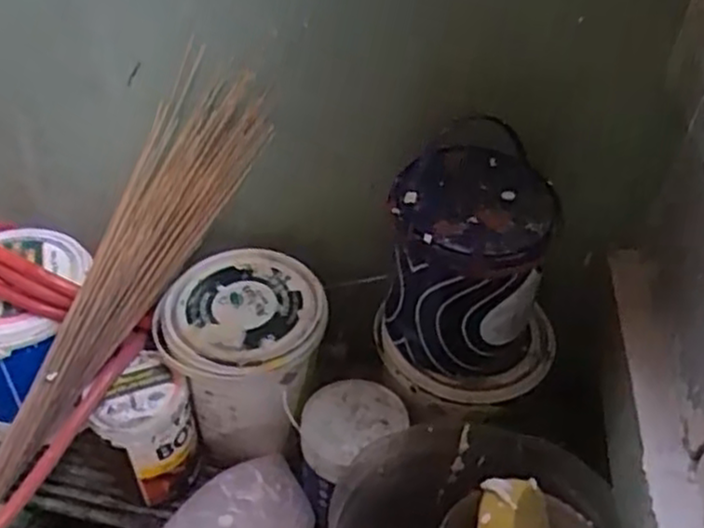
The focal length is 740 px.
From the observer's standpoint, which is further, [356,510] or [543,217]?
[356,510]

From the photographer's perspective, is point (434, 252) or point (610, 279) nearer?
point (434, 252)

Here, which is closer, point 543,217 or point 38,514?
point 543,217

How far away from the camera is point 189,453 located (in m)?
0.802

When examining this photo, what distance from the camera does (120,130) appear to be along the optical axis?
0.822 meters

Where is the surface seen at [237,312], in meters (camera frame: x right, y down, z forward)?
(-0.122, 0.051, 0.782)

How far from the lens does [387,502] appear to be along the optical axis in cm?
73.3

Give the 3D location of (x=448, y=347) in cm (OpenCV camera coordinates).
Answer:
(9.0, 7.9, 70.0)

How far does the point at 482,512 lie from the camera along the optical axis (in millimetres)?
603

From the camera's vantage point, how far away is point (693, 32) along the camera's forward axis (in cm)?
66.4

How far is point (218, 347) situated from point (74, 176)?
30.2 cm

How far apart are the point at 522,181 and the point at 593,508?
28.3 cm

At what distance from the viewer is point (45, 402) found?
0.742 m

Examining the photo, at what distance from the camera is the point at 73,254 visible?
2.729ft

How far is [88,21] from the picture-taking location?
74.4 centimetres

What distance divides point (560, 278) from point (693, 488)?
357 mm

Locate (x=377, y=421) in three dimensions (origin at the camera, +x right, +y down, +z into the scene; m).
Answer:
(0.025, 0.155, 0.733)

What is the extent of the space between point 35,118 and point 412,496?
57.8 cm

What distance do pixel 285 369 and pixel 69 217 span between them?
37.9cm

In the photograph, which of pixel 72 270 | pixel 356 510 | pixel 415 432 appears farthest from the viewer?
pixel 72 270

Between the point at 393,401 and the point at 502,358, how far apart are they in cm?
11.7

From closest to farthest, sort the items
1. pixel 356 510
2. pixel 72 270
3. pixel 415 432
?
pixel 415 432 < pixel 356 510 < pixel 72 270

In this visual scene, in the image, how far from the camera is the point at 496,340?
2.310ft
